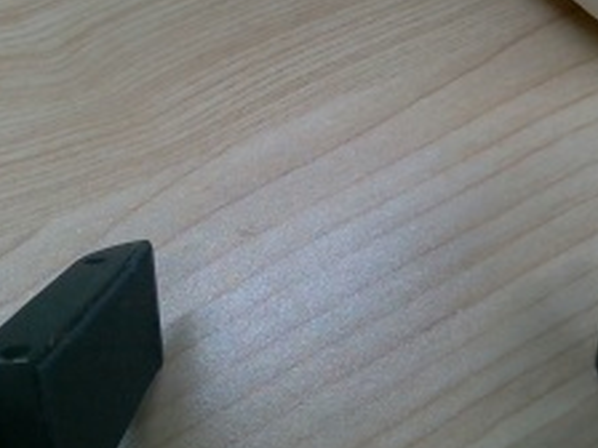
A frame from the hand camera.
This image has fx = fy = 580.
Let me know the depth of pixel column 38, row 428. 6.3 centimetres
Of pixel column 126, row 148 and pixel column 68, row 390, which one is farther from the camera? pixel column 126, row 148
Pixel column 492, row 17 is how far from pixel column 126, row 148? 9.4 centimetres
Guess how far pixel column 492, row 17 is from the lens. 14.4 centimetres
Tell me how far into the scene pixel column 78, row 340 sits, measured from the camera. 6.8 centimetres
